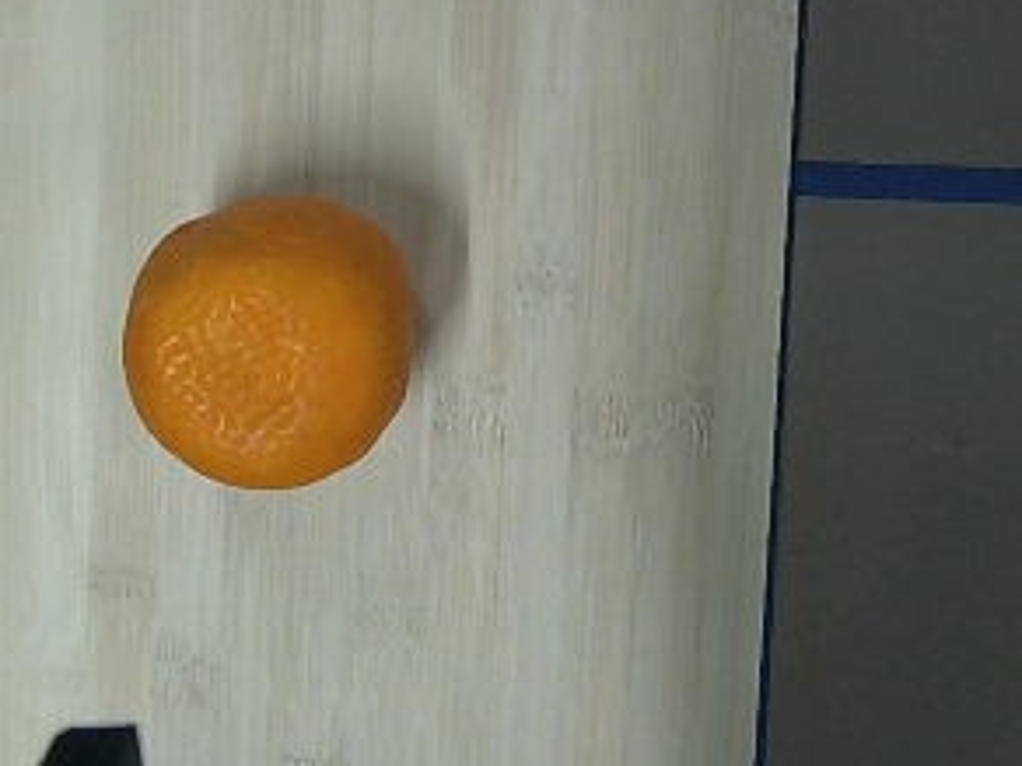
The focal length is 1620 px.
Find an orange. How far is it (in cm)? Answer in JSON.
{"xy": [271, 344], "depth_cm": 38.0}
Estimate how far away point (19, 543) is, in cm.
46.0
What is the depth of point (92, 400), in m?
0.454
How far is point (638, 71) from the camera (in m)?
0.433
